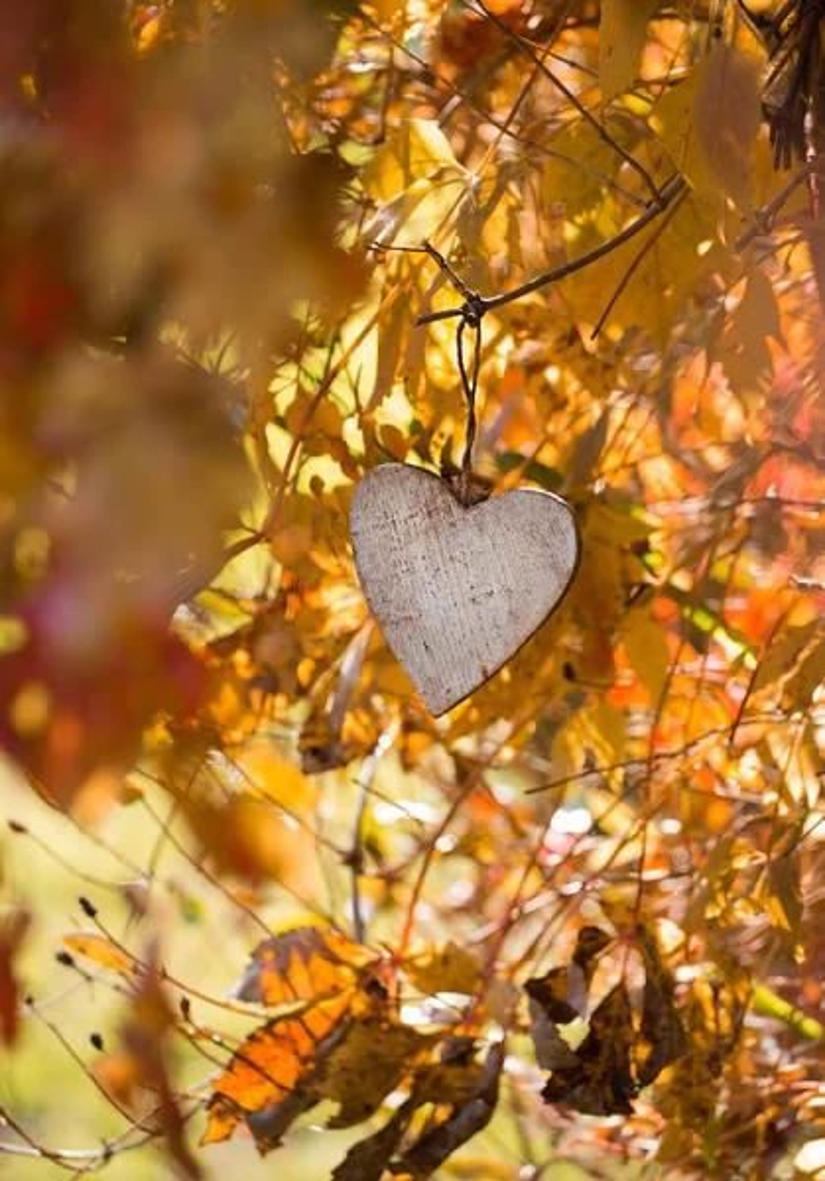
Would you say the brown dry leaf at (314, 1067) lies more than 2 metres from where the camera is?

nope

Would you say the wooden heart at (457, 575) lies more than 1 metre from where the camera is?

nope

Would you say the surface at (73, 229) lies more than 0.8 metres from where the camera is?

nope

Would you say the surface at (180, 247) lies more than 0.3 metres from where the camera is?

yep

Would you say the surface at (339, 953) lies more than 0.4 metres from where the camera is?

yep

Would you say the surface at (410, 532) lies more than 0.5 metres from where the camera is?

yep

